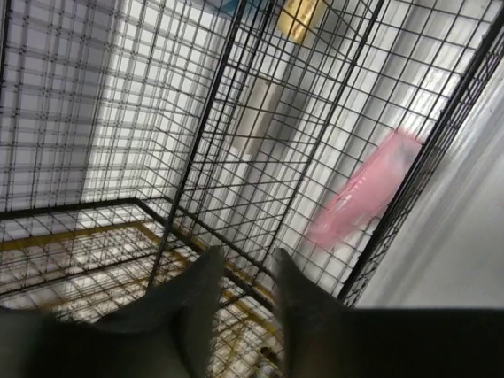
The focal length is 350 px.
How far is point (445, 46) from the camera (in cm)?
21.6
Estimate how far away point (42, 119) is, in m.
0.40
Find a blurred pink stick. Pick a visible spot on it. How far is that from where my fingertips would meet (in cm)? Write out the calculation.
Where the fingertips would meet: at (247, 255), depth ~ 14.9 cm
Blurred pink stick: at (364, 189), depth ~ 25.6 cm
Ahead = object depth - fingertip depth = 25.6 - 14.9 = 10.7 cm
Right of the fingertips ~ 8.2 cm
Down from the fingertips ~ -3.6 cm
Distance = sqrt(ahead**2 + right**2 + down**2) = sqrt(10.7**2 + 8.2**2 + (-3.6)**2) = 14.0 cm
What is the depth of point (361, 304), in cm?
27.1
